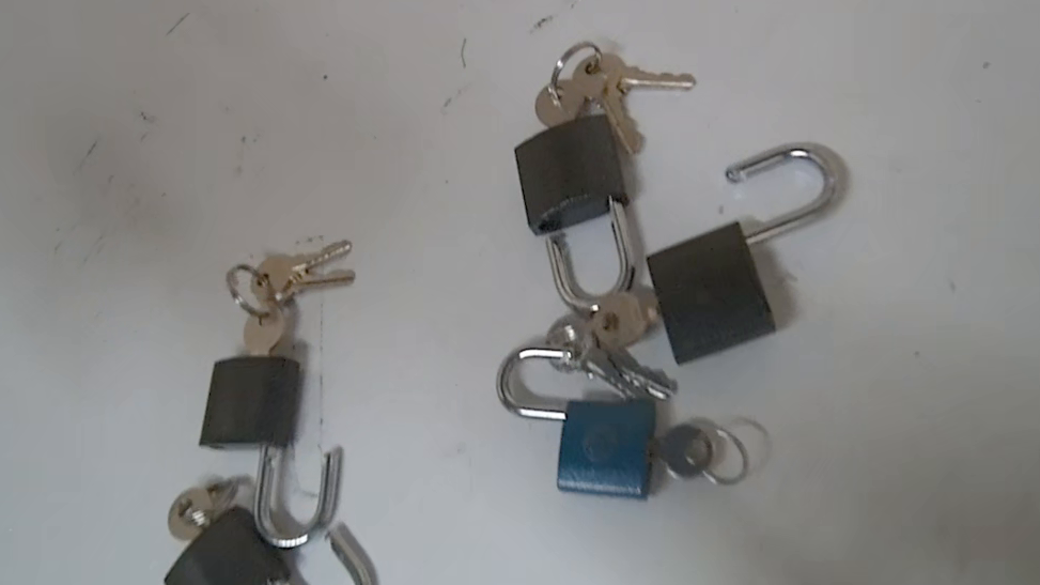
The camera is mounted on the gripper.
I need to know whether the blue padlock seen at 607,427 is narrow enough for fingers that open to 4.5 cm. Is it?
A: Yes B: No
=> A
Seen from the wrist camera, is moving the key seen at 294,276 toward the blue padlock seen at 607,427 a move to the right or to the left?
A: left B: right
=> B
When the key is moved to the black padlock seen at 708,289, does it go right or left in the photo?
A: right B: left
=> A
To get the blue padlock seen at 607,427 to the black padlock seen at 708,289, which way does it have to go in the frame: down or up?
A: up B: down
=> A
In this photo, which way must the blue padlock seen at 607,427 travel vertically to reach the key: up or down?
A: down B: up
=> B
